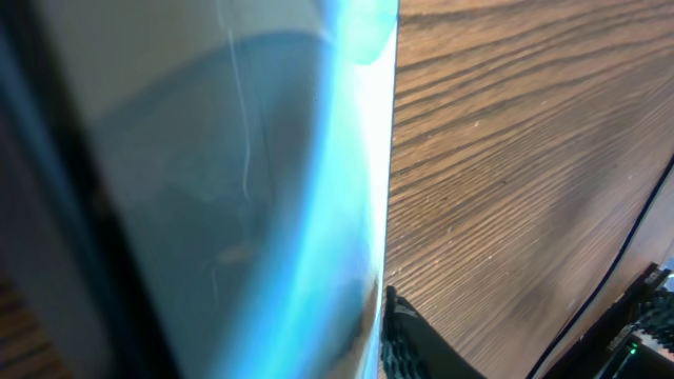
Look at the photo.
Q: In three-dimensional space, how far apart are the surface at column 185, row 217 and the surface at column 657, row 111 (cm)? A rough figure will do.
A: about 28 cm
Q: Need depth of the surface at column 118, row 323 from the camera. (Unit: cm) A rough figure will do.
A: about 7 cm
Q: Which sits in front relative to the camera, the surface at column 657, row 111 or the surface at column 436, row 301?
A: the surface at column 436, row 301
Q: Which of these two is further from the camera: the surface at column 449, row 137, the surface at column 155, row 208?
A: the surface at column 449, row 137
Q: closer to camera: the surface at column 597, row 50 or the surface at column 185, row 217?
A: the surface at column 185, row 217
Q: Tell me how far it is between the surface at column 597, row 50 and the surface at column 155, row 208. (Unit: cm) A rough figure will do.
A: about 17 cm
